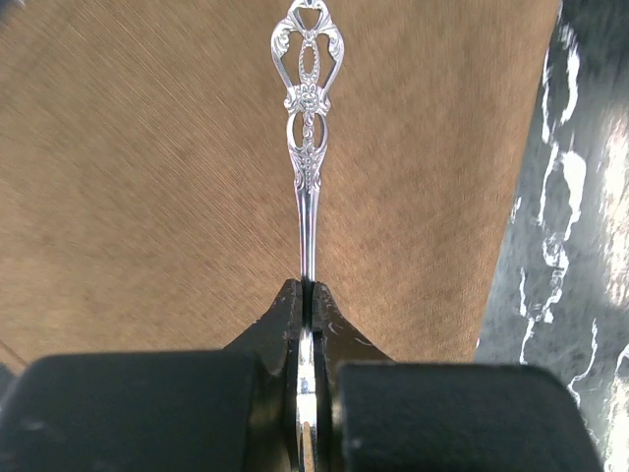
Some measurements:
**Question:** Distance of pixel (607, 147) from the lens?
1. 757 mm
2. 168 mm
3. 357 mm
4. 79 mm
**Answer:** 2

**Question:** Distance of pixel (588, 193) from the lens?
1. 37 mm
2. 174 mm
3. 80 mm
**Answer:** 2

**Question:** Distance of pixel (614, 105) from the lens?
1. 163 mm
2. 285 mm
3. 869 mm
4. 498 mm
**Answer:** 1

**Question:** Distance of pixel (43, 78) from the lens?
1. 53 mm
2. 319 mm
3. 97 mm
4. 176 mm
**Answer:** 4

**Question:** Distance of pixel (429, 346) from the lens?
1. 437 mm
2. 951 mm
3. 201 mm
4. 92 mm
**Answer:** 3

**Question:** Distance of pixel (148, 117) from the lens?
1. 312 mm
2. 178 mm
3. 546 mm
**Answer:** 2

